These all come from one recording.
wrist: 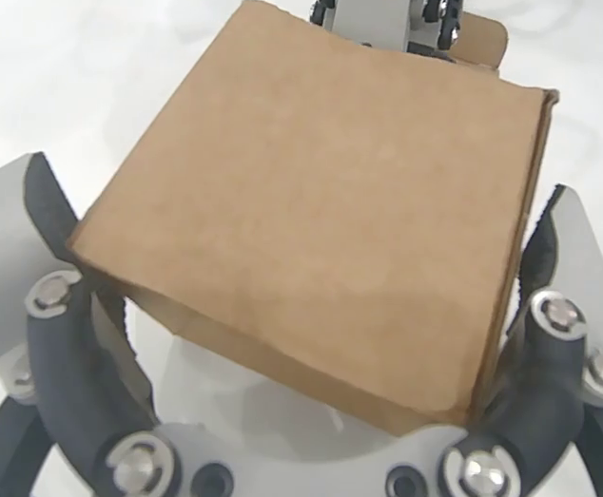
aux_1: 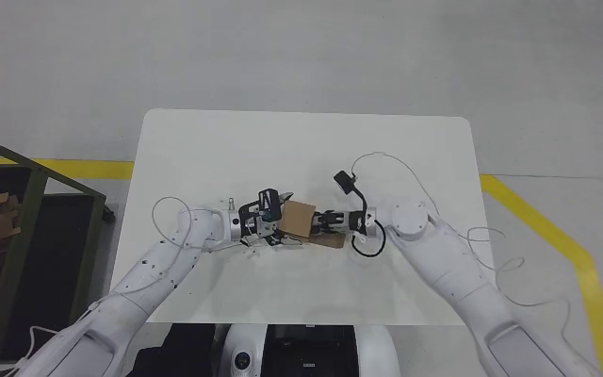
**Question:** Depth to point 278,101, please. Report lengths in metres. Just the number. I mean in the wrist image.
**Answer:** 0.104

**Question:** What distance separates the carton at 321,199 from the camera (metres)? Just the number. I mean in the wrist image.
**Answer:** 0.093

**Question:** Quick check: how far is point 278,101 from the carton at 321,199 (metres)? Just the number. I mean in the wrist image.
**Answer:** 0.029

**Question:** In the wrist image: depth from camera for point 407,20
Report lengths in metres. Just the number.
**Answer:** 0.114

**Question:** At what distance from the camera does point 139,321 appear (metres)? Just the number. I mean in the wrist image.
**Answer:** 0.168

